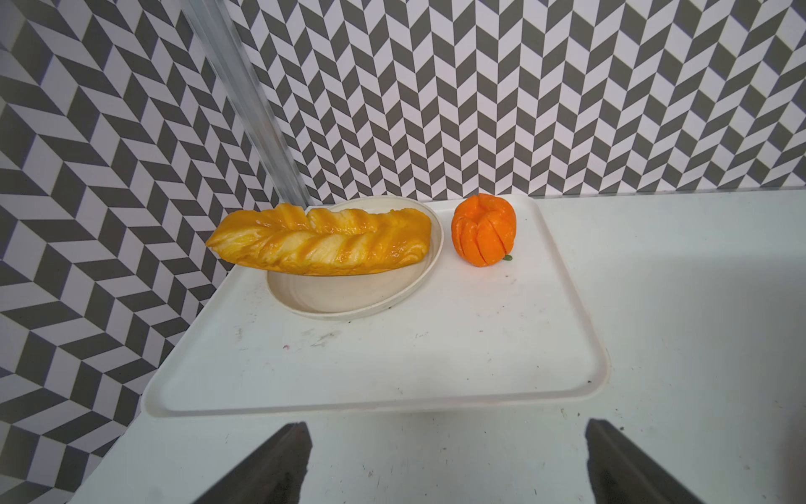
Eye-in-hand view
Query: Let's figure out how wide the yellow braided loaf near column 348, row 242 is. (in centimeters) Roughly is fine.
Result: 7
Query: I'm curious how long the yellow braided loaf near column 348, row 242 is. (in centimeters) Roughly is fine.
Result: 22
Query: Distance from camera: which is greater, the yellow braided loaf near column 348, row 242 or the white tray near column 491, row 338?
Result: yellow braided loaf
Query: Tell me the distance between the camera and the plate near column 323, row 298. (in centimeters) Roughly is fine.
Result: 30
